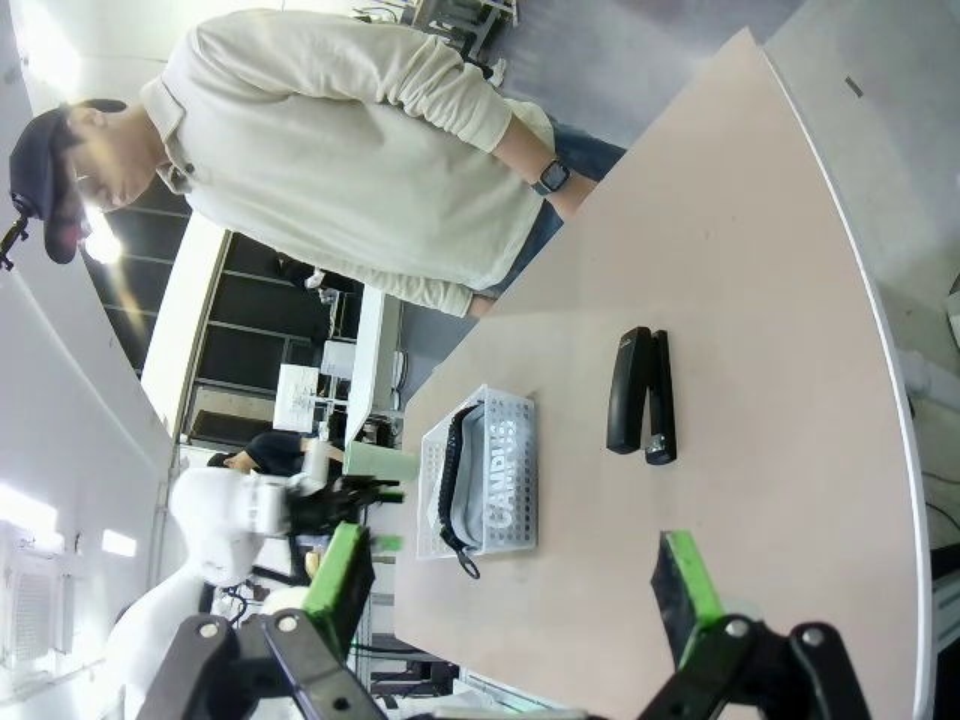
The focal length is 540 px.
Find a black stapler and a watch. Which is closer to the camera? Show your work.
Black stapler: at (641, 371), depth: about 44.9 cm
Watch: at (555, 176), depth: about 72.2 cm
Depths: 44.9 < 72.2
Closer: black stapler
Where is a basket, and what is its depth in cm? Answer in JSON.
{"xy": [512, 428], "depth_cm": 67.7}
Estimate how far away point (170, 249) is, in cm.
574.6
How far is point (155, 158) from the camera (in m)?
0.713
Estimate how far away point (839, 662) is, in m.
0.074
